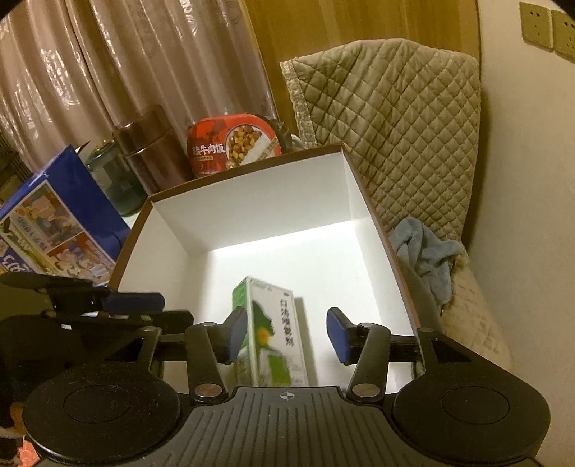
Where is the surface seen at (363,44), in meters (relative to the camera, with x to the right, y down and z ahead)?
(0.139, -0.363, 0.364)

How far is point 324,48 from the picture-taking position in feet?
1.304

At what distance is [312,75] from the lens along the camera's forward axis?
1.291 ft

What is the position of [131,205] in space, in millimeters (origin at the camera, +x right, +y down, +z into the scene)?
(-335, -93, 514)

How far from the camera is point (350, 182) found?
274 millimetres

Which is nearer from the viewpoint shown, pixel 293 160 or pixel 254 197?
pixel 293 160

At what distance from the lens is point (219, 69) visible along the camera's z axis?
104.3 cm

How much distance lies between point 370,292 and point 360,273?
2.8 cm

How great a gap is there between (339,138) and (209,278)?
13.56 inches

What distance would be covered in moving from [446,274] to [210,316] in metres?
0.498

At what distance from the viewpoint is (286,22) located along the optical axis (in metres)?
0.358

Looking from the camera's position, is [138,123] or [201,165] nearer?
[138,123]

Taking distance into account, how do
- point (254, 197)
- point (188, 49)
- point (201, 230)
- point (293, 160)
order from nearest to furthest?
1. point (293, 160)
2. point (254, 197)
3. point (201, 230)
4. point (188, 49)

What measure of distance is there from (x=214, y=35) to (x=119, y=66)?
506 mm

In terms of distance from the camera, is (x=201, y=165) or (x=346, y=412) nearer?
(x=346, y=412)

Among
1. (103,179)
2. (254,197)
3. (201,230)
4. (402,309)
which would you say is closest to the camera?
(402,309)

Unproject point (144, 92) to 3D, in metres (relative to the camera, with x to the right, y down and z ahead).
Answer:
(-0.733, -0.807, 1.085)

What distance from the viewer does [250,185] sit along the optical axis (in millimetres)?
301

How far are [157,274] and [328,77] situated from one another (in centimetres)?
41.4

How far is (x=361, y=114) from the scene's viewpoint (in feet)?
1.434

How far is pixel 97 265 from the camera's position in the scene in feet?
1.181

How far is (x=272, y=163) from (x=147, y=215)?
0.162m

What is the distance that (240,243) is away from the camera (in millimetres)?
370
